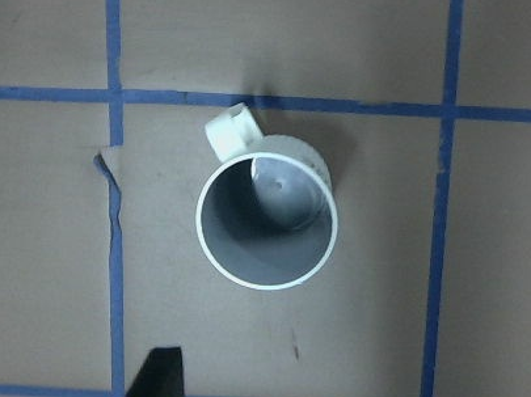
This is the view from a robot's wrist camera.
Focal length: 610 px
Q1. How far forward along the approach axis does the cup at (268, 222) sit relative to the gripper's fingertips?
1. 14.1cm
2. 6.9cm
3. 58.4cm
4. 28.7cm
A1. 4

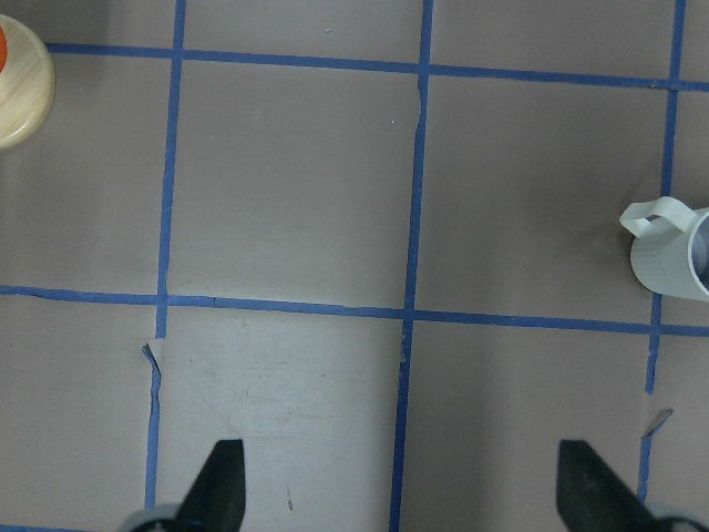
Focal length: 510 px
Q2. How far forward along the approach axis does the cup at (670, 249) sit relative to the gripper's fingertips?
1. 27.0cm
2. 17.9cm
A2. 1

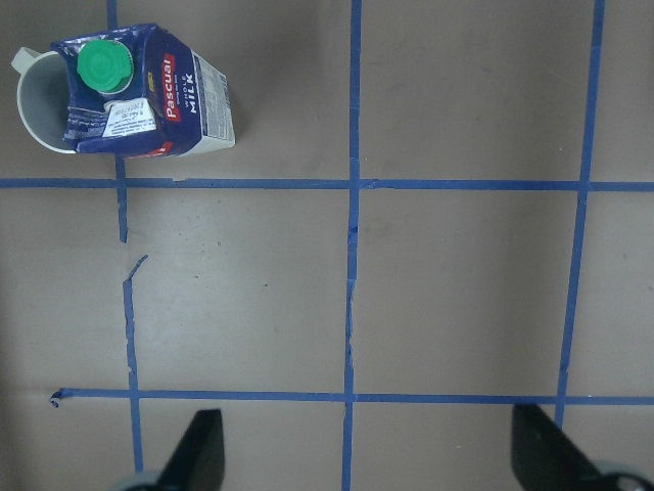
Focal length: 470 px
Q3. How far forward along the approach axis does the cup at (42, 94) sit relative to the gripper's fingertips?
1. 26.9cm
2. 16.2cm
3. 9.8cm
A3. 1

